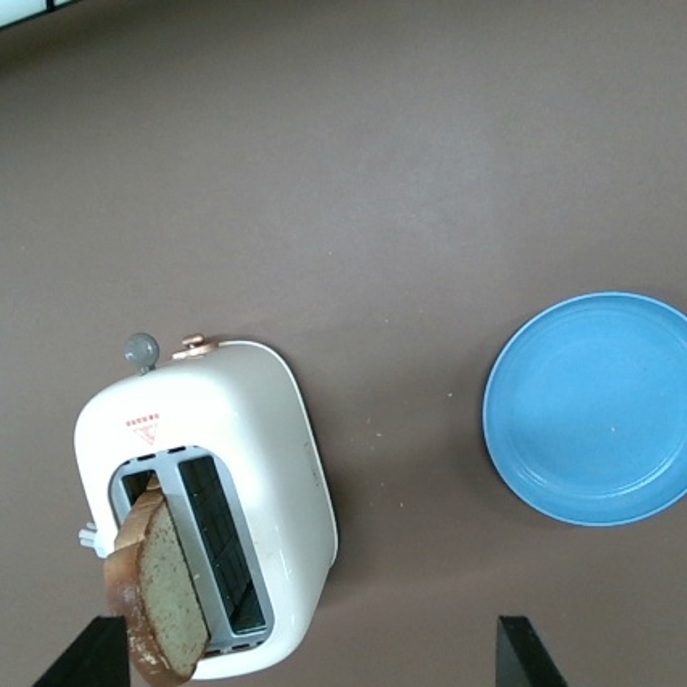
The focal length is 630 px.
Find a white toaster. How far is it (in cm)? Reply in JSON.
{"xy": [269, 485], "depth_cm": 41.9}
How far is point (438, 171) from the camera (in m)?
0.514
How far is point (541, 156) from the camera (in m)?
0.505
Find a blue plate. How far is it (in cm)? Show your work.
Location: (605, 407)
Opposite edges: (553, 306), (657, 513)
Span in pixels = √((657 - 553)² + (513 - 306)²) = 232 px
Actual span ≈ 20.0 cm
Distance from the camera = focal length × actual span / span in pixels = 630 × 20.0 / 232 = 54.3 cm
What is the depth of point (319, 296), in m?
0.543
